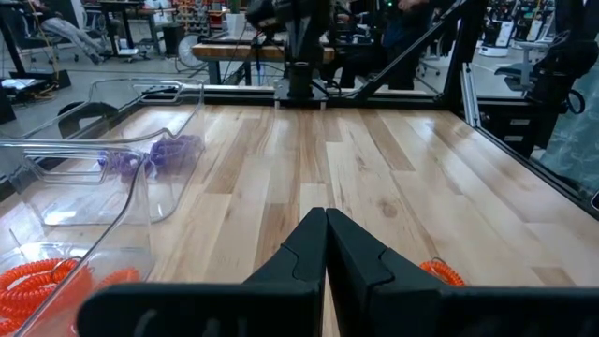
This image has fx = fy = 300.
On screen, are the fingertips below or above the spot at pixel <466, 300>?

above

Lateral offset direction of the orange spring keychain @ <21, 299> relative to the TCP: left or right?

left

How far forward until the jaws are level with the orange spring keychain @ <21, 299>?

~2.9 inches

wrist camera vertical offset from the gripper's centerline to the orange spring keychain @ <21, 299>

4.1 inches down

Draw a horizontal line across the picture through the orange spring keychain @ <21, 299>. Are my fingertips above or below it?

above

